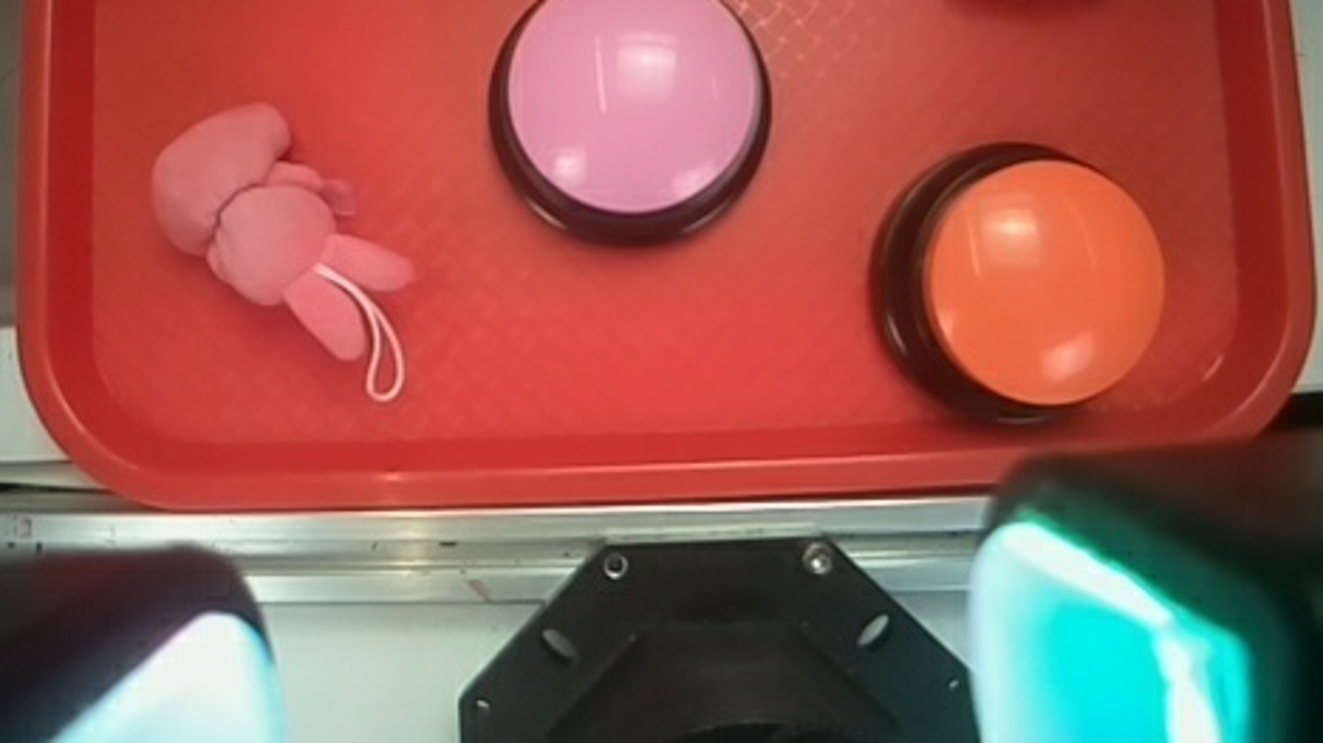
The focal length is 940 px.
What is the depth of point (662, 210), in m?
0.267
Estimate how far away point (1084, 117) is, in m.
0.297
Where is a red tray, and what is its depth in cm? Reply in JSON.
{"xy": [117, 1], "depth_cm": 29.4}
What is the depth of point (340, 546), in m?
0.281
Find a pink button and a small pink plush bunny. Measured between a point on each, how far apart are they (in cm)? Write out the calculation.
Pink button: at (628, 91), depth ≈ 26.3 cm
Small pink plush bunny: at (267, 227), depth ≈ 25.5 cm
Gap across the image ≈ 10.7 cm
Depth gap = 26.3 - 25.5 = 0.8 cm
Distance = sqrt(gap across the image^2 + depth gap^2) = sqrt(10.7^2 + 0.8^2) = 10.7 cm
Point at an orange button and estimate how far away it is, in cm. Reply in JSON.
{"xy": [1030, 281], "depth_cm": 26.7}
